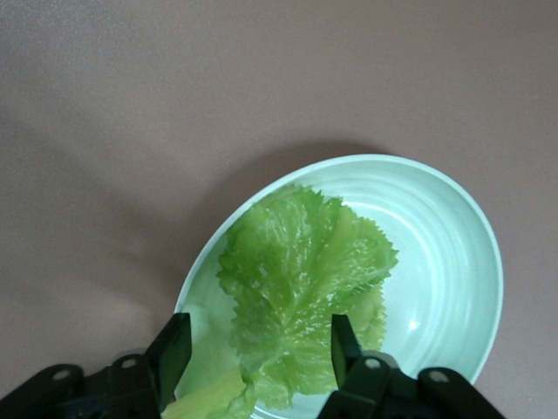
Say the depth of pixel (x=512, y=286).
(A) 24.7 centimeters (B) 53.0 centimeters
A
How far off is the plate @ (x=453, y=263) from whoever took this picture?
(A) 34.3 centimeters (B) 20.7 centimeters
B
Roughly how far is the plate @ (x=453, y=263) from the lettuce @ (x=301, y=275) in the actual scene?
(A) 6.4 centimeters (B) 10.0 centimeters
B
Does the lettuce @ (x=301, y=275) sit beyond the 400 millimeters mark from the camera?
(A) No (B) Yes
A
